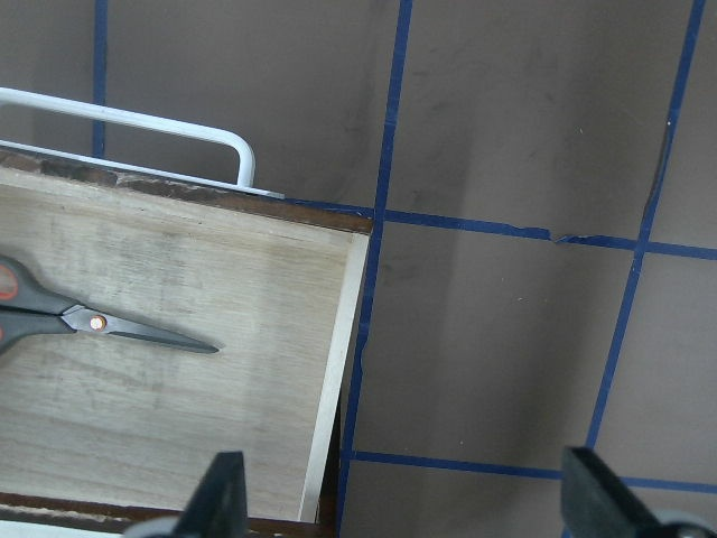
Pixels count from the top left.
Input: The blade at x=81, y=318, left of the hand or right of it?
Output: left
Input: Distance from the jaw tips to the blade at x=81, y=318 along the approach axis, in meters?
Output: 0.183m
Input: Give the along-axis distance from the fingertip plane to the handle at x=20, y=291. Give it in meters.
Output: 0.179m
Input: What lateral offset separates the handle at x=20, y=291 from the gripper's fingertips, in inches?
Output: left by 9.2in
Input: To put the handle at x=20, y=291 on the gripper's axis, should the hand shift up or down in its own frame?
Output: up
